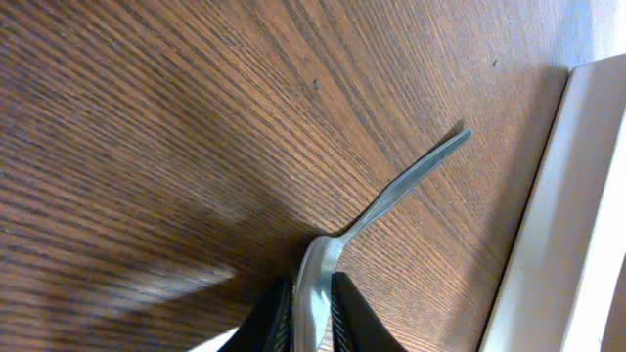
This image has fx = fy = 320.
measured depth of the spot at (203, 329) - 8.3 cm
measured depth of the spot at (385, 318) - 14.3 cm
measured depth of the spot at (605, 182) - 21.3 cm
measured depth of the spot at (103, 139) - 6.2 cm
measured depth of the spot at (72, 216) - 6.1 cm
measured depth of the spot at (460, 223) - 17.9 cm
